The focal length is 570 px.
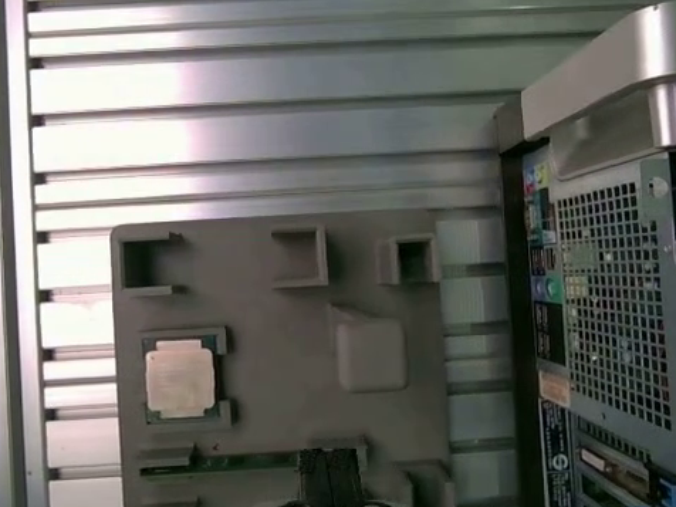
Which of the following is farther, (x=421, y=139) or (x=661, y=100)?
(x=421, y=139)

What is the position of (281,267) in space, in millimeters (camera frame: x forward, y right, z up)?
(373, -38, -9)

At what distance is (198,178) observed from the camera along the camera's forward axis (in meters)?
0.376

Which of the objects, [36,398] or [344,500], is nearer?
[344,500]

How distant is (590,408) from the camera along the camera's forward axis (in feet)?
1.036

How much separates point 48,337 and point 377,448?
232 mm

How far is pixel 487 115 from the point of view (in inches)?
15.61

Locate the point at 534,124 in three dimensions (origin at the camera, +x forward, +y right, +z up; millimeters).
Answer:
(328, 111, 74)

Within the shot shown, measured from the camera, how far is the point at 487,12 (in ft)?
1.309

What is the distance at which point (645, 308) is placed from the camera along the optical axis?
0.265m

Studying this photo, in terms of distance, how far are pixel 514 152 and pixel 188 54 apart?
0.746ft

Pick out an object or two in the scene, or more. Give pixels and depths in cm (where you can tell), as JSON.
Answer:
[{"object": "cpu", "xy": [182, 375], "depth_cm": 35.0}, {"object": "tray", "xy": [266, 274]}]

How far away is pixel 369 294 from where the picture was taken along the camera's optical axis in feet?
1.246

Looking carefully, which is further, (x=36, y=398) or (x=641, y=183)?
(x=36, y=398)

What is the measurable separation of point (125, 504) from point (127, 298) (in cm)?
13.6

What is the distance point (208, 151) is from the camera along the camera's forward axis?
377mm

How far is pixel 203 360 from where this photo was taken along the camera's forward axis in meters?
0.352

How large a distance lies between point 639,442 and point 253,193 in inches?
10.22
